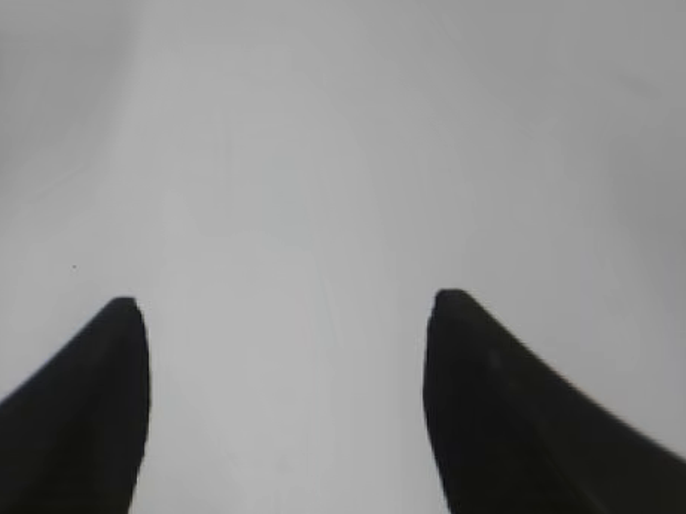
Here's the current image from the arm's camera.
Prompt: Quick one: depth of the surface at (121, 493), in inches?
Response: 4.1 in

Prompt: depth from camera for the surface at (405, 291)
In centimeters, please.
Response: 40.7 cm

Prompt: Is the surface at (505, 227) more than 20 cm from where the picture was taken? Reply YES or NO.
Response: YES

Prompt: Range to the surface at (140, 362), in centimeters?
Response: 11.1 cm

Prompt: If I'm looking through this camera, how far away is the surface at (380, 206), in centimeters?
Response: 43.5 cm

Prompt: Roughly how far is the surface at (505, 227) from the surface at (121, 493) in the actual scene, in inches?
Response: 14.0 in

